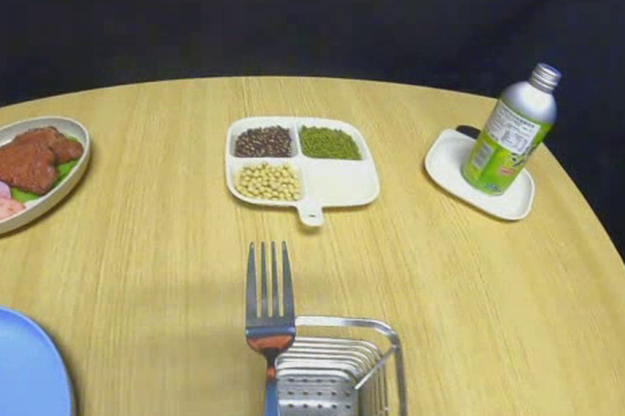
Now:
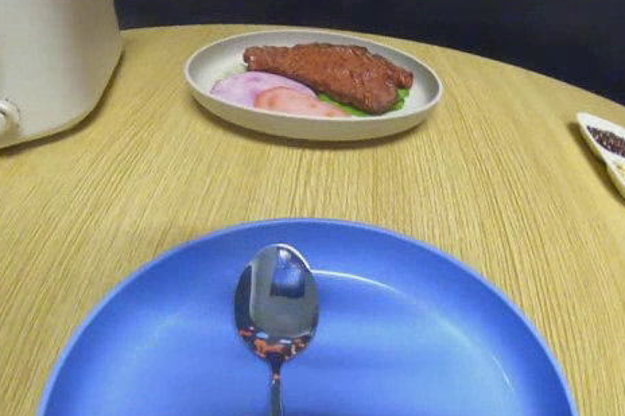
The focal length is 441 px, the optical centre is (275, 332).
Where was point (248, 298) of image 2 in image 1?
out of view
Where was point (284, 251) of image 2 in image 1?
out of view
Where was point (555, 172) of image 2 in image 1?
[176, 197]
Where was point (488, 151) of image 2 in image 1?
[118, 199]
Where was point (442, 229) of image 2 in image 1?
[56, 280]
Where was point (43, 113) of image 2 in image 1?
out of view
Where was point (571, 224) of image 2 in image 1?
[165, 245]
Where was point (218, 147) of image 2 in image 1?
out of view
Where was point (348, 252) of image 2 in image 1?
out of view
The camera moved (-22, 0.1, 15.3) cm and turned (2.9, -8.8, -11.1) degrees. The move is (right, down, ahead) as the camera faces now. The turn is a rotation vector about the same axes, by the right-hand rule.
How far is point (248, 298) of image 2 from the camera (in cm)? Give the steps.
Match in image 1: out of view, so can't triangulate
Depth ≈ 18.3 cm
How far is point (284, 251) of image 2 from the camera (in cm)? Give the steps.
Match in image 1: out of view, so can't triangulate
Depth ≈ 18.5 cm
